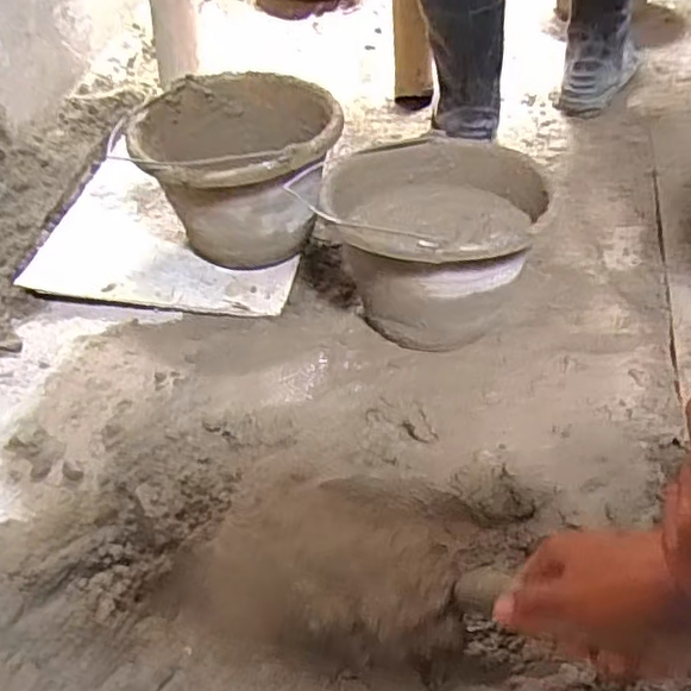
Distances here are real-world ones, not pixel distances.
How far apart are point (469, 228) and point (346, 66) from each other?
0.775 metres

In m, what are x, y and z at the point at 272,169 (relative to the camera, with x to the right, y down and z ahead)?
(-0.076, -0.182, 0.774)

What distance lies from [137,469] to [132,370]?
0.539 feet

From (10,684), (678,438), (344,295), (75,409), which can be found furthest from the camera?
(344,295)

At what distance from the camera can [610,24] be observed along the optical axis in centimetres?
105.7

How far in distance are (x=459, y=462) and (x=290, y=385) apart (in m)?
0.231

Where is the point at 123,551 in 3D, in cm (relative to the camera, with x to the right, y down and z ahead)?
(-19.6, 18.2, 61.7)

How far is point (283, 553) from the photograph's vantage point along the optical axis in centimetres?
52.0

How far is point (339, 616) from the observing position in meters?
0.485

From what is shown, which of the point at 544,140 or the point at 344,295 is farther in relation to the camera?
the point at 544,140

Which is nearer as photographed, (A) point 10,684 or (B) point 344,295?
(A) point 10,684

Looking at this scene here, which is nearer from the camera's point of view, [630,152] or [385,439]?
[385,439]

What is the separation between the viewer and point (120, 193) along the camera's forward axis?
1032 mm

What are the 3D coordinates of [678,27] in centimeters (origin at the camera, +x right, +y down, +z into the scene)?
(61.5, -58.1, 137.7)

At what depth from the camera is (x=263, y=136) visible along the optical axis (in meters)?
0.954

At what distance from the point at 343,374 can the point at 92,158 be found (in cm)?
55.3

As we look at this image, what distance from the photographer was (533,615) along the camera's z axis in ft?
1.394

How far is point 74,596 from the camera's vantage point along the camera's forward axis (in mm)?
596

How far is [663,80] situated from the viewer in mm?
1187

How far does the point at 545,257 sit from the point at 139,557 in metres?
0.601

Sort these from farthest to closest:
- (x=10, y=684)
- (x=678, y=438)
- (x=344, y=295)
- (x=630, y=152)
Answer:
(x=630, y=152), (x=344, y=295), (x=678, y=438), (x=10, y=684)

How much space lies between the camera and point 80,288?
34.77 inches

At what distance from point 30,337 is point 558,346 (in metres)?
0.616
